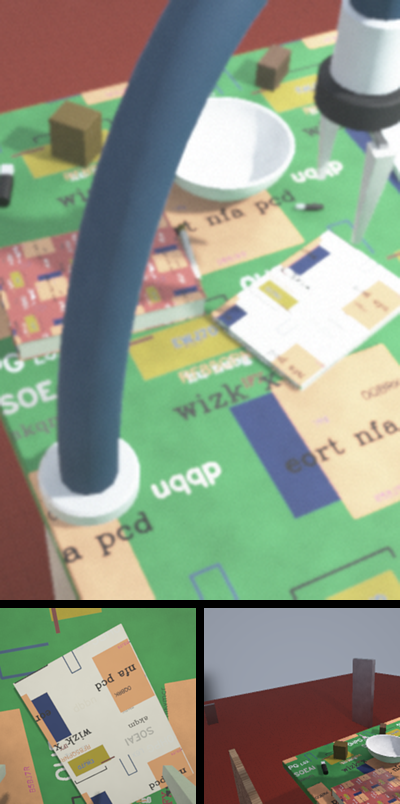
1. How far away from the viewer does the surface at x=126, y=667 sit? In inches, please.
9
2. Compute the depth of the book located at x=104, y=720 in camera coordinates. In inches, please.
9
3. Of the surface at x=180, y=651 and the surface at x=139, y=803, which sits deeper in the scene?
surface at x=139, y=803
